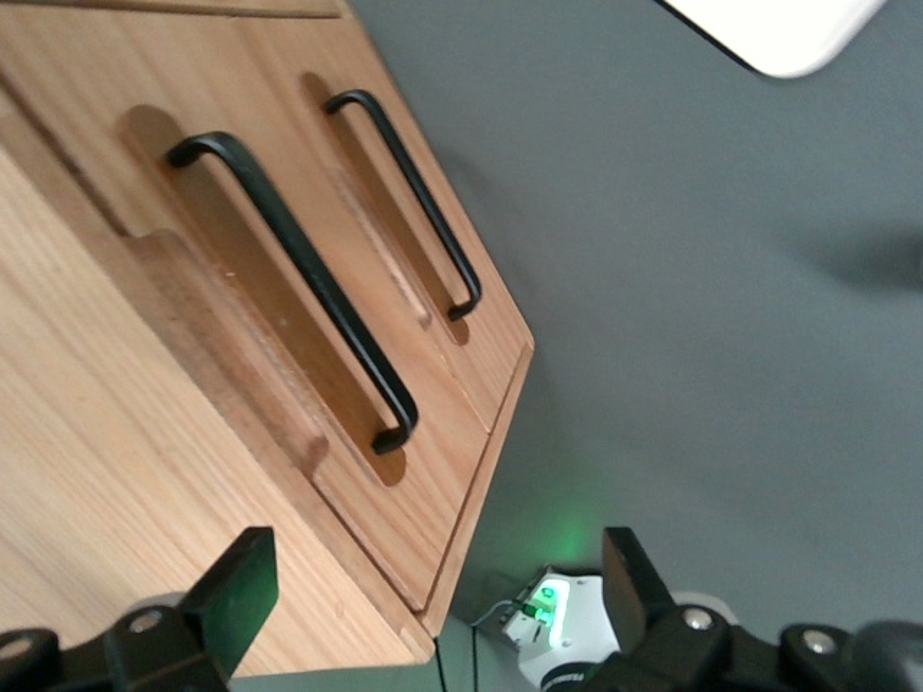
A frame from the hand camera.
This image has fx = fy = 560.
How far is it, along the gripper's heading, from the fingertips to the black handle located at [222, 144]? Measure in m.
0.084 meters

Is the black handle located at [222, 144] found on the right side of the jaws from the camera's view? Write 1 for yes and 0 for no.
0

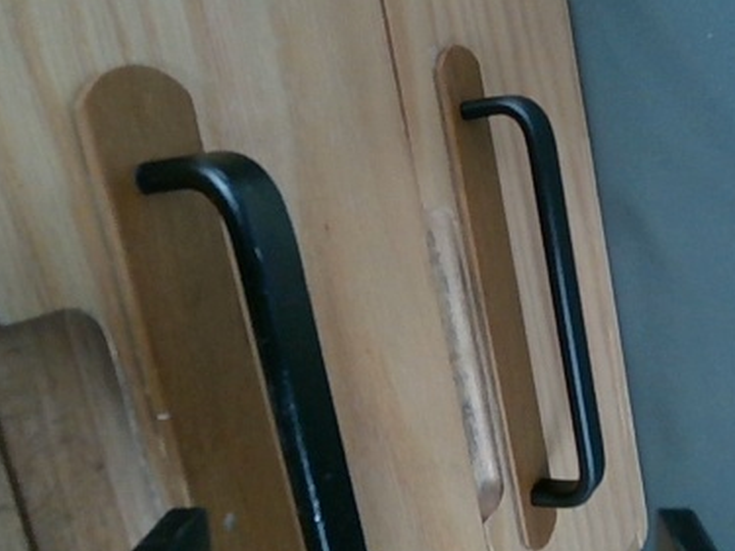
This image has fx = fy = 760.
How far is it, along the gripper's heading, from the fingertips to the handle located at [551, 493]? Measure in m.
0.151 meters

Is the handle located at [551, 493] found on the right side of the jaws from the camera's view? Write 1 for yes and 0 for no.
1

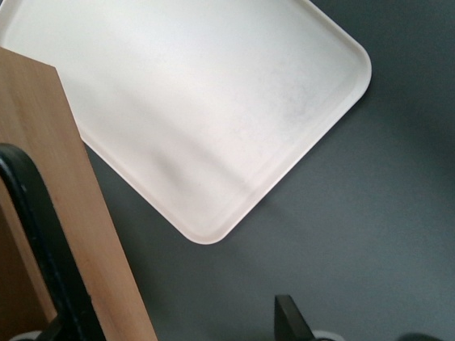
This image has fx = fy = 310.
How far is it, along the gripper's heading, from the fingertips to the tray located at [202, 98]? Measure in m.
0.208 meters

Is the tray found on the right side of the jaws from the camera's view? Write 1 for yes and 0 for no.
1

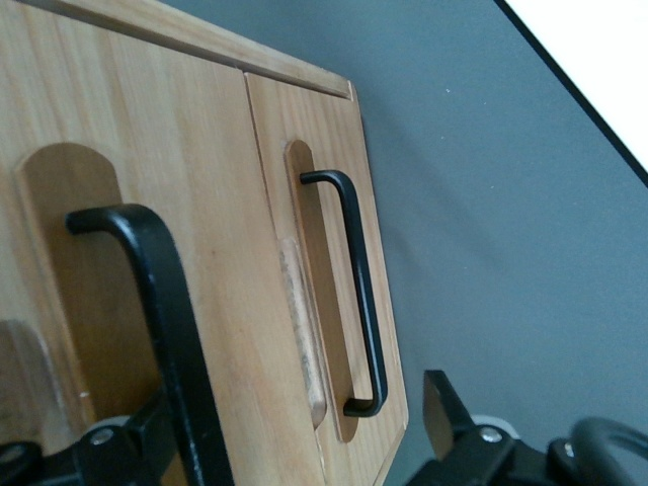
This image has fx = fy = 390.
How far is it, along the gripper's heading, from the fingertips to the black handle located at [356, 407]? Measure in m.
0.105 meters

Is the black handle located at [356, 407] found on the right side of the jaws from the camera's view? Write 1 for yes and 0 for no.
1

